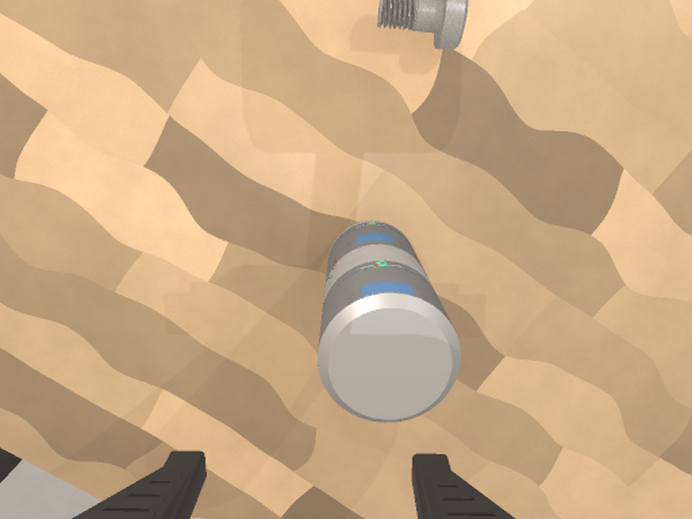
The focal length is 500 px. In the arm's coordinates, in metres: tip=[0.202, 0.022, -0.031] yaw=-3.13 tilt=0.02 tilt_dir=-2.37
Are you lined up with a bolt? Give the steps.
Bolt: pixel (427, 18)
Where the gripper would land: (320, 351)
Error right in the image ≈ 0.051 m
Error up in the image ≈ 0.130 m
Image right, in the arm's axes = (cos(yaw), sin(yaw)) = (cos(-3.13), sin(-3.13)) = (-1.000, -0.012)
Image up, in the arm's axes = (-sin(yaw), cos(yaw)) = (0.012, -1.000)
Move = error right × image right + error up × image up = 0.051 × (-1.000, -0.012) + 0.130 × (0.012, -1.000) = (-0.049, -0.131) m
Goal = tip + move = (0.202, 0.022) + (-0.049, -0.131) = (0.153, -0.109) m
Distance to move = √((-0.049)² + (-0.131)²) = 0.140 m
Lined up (within 0.02 m)? 0.140 ≥ 0.02, so no
